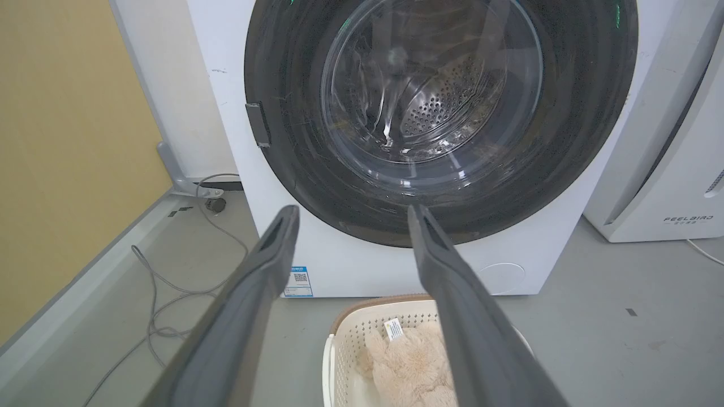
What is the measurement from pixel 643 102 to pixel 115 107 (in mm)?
1427

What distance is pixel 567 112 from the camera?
359 millimetres

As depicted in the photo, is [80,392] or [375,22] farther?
[80,392]

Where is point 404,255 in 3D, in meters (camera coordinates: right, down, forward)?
(0.093, 0.123, 0.564)

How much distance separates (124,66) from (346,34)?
0.84 meters

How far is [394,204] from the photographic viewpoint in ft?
1.55

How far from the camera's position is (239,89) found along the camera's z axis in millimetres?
386

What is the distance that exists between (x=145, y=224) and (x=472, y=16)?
1118mm

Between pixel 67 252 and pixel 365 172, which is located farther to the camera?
pixel 67 252

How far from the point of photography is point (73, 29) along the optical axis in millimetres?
657

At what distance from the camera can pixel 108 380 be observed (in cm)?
55.5

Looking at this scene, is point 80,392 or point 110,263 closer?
point 80,392

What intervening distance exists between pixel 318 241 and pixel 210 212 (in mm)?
688

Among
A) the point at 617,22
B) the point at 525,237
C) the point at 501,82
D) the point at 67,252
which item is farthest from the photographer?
the point at 67,252

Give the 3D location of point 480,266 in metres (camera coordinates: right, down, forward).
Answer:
(0.256, 0.151, 0.577)

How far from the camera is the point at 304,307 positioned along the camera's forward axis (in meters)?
0.68

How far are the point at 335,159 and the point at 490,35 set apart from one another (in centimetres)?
28.2

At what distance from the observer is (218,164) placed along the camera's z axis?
1.08 metres

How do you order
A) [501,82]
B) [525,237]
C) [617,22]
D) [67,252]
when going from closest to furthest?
1. [617,22]
2. [501,82]
3. [525,237]
4. [67,252]

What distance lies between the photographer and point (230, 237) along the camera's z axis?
912mm

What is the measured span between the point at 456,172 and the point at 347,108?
0.21m

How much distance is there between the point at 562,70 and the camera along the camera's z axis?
0.34 m

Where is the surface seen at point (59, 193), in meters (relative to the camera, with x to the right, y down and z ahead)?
(-0.747, -0.003, 0.656)
